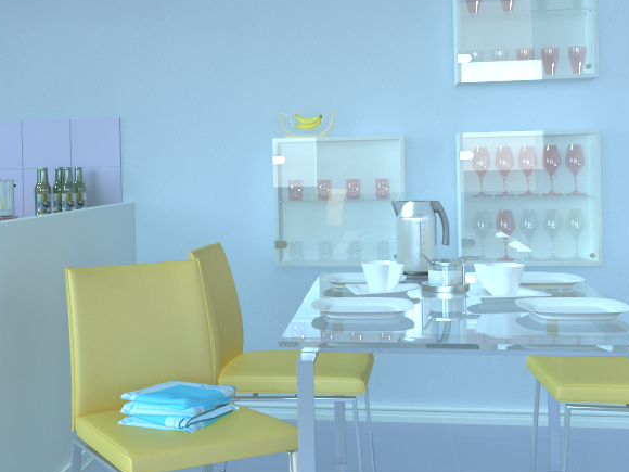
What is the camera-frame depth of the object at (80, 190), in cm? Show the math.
Opposite edges: (78, 166), (81, 208)
Real size parallel to the image plane ~ 15.3 cm
Size in the image = sqrt((81 - 78)**2 + (208 - 166)**2) = 42 px
Focal length ~ 960 px
Distance from the camera = focal length * real size / size in the image = 960 * 15.3 / 42 = 349.7 cm
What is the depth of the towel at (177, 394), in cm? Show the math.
Opposite edges: (127, 391), (230, 401)
Real size parallel to the image plane ~ 22.8 cm
Size in the image = sqrt((230 - 127)**2 + (401 - 391)**2) = 103 px
Distance from the camera = focal length * real size / size in the image = 960 * 22.8 / 103 = 212.5 cm
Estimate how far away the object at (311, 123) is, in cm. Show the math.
Opposite edges: (279, 120), (334, 120)
Real size parallel to the image plane ~ 19.7 cm
Size in the image = 334 - 279 = 55 px
Distance from the camera = focal length * real size / size in the image = 960 * 19.7 / 55 = 343.9 cm
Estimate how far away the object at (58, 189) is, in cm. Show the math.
Opposite edges: (58, 166), (56, 212)
Real size parallel to the image plane ~ 16.3 cm
Size in the image = sqrt((58 - 56)**2 + (212 - 166)**2) = 46 px
Distance from the camera = focal length * real size / size in the image = 960 * 16.3 / 46 = 340.2 cm
